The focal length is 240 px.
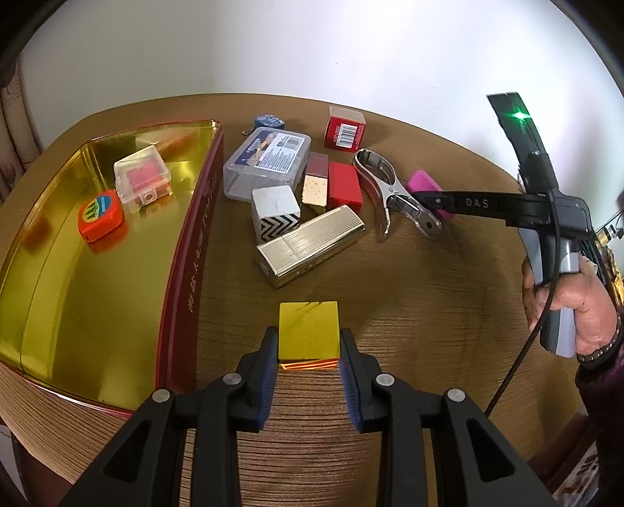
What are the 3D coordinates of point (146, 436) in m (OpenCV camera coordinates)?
(-0.050, 0.054, 0.047)

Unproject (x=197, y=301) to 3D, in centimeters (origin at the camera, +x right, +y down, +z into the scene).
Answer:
(-7.1, 2.4, 14.2)

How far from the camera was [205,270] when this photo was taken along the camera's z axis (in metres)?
0.163

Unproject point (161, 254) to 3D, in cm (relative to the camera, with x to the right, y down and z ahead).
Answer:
(-11.3, -0.7, 16.1)

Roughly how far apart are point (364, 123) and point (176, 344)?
280 mm

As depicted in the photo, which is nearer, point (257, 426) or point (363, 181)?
point (257, 426)

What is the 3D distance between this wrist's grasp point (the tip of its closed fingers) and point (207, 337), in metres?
0.065

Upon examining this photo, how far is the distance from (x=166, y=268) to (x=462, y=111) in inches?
23.10

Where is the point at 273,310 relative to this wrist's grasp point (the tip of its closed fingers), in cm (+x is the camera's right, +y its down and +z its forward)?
(-2.3, -0.3, 2.6)

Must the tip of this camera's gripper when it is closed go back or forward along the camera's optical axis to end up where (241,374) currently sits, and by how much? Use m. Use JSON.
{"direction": "back", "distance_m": 0.050}

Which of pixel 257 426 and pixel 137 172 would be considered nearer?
pixel 257 426

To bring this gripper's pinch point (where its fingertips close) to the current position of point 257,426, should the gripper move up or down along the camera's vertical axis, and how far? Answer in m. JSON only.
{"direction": "down", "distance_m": 0.018}

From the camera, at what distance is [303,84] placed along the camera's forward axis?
0.365m

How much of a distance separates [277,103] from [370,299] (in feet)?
1.191

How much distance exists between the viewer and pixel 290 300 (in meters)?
0.162

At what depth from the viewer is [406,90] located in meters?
0.354

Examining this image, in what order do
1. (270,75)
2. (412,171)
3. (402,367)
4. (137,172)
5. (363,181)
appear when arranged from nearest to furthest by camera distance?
(402,367)
(137,172)
(363,181)
(412,171)
(270,75)

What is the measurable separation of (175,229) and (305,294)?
0.118 meters

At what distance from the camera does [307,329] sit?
0.358 feet

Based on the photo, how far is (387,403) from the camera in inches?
2.72

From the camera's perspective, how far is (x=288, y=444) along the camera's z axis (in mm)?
111

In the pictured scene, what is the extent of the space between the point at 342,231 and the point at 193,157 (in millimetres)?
169

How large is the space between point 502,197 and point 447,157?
1.044 feet

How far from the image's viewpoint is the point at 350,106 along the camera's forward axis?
0.398 metres

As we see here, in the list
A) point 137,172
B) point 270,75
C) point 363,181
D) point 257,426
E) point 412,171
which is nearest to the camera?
point 257,426

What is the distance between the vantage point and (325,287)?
0.565 ft

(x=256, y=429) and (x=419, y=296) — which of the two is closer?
(x=256, y=429)
